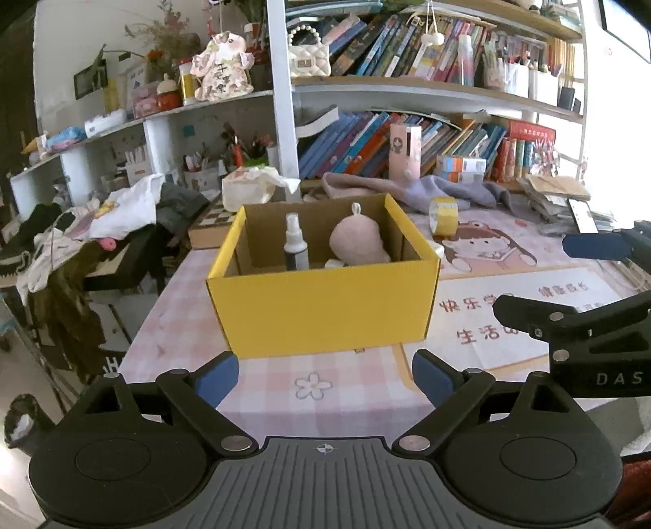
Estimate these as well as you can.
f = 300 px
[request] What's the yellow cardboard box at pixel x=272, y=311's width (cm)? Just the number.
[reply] 23.7
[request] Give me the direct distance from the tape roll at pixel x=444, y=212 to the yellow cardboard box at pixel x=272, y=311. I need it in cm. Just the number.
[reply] 40.3
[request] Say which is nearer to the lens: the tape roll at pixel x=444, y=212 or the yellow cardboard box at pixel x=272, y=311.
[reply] yellow cardboard box
